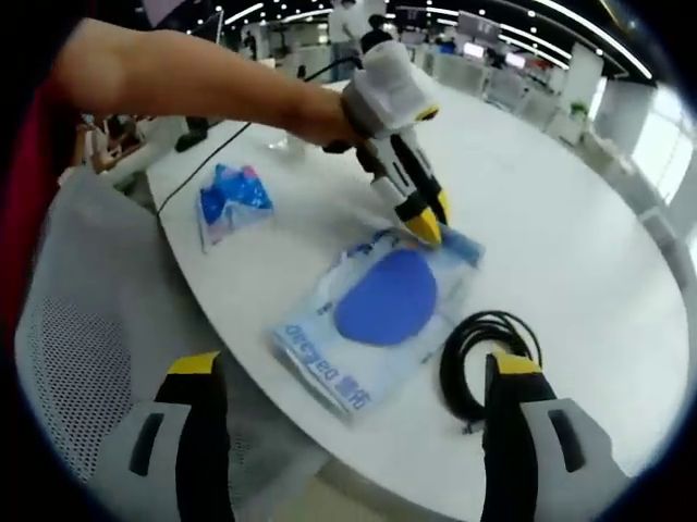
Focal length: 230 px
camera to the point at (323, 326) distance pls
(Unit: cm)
It's 19.9 centimeters away.
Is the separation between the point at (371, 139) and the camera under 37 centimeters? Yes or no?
Yes.
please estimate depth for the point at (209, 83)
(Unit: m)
Maybe 0.133 meters.
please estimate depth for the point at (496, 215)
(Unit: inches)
11.5 inches, roughly.
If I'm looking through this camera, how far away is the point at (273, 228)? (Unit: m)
Maybe 0.269 meters.
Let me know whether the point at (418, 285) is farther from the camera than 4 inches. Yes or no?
Yes.
